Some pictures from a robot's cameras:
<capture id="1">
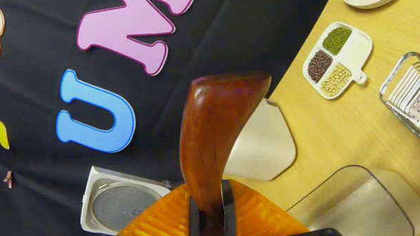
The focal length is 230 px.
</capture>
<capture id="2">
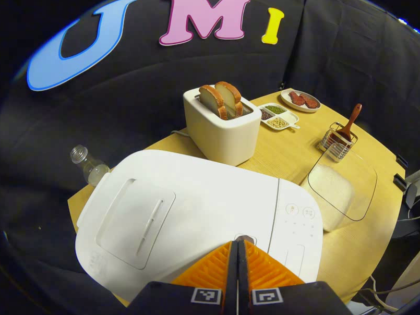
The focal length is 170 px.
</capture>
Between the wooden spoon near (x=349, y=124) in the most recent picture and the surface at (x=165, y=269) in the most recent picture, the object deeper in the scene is the wooden spoon near (x=349, y=124) in the most recent picture.
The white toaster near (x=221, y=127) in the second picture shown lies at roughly 0.356 meters from the camera.
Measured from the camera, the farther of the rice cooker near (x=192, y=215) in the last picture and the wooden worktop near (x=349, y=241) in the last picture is the wooden worktop.
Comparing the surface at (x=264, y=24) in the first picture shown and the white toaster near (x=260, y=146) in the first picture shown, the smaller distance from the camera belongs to the white toaster near (x=260, y=146) in the first picture shown.
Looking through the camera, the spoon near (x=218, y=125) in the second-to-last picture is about 0.087 meters away.
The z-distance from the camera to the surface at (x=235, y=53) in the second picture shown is 0.565 meters.
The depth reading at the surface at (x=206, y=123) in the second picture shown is 0.397 meters.
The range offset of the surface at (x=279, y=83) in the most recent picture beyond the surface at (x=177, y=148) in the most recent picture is 0.369 meters.
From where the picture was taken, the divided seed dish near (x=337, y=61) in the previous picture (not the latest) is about 0.388 meters away.
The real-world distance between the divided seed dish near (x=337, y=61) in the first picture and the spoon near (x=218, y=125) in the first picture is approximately 0.413 meters.
